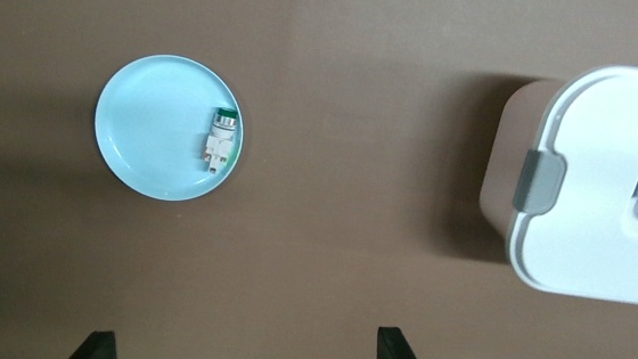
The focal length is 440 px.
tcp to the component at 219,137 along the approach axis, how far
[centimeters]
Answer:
38 centimeters
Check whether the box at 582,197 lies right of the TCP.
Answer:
Yes
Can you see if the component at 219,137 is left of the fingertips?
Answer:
Yes
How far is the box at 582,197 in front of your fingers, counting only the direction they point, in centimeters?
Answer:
28 centimeters
